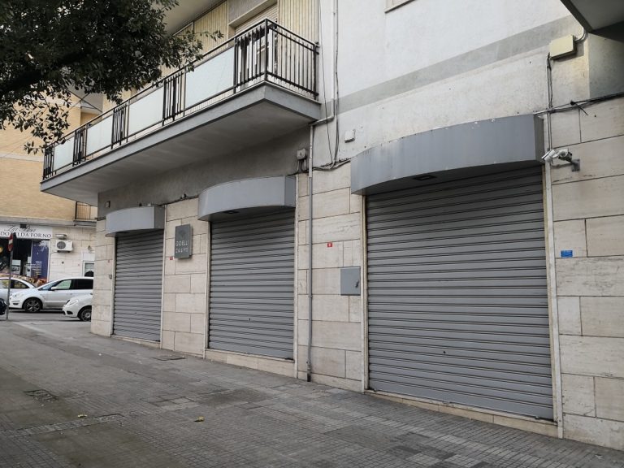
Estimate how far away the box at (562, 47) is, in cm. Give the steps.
Opposite edges: (548, 52), (576, 44)
Physical size: about 31.9 cm
Apparent size = sqrt((576 - 548)^2 + (52 - 44)^2) = 29 px
Focal length: about 490 px
Distance from the camera = focal length * physical size / apparent size = 490 * 31.9 / 29 = 539.0 cm
